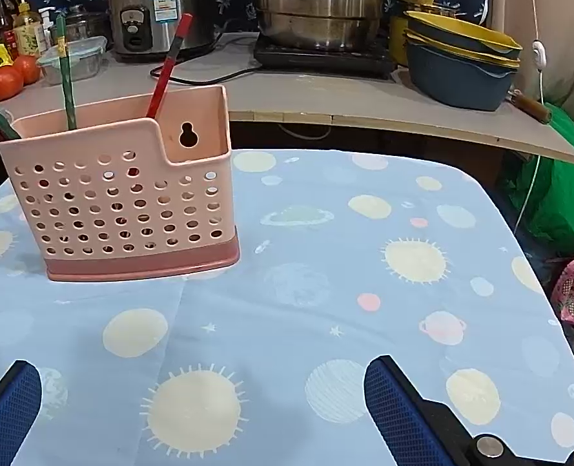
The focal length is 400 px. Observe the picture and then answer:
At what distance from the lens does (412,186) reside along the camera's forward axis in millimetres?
480

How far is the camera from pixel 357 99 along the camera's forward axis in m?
0.636

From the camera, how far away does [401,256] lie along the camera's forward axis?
0.373m

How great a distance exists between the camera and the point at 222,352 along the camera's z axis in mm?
278

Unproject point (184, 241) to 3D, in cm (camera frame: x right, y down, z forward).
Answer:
(-8.5, 0.7, 32.8)

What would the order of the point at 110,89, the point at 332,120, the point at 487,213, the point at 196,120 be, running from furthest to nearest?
the point at 110,89, the point at 332,120, the point at 487,213, the point at 196,120

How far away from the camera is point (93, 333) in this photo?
0.283 m

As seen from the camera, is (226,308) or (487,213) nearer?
(226,308)

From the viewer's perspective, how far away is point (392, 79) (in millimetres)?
760

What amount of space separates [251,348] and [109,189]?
0.162 metres

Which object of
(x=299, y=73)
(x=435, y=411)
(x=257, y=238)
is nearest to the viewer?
(x=435, y=411)

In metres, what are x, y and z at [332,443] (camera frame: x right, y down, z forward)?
(0.034, 0.130, 0.226)

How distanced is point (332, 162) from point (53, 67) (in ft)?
2.048

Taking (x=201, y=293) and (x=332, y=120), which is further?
(x=332, y=120)

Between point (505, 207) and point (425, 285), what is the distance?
2.060 ft

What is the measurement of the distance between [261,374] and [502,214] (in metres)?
0.791

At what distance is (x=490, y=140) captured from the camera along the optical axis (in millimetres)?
582

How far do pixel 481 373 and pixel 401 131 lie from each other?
409 millimetres

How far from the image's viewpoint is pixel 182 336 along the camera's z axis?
0.942 feet

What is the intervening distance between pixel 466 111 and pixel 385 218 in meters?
0.386

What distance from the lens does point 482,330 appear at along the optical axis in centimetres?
30.2

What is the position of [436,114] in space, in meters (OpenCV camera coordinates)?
(0.258, -0.197, 0.620)
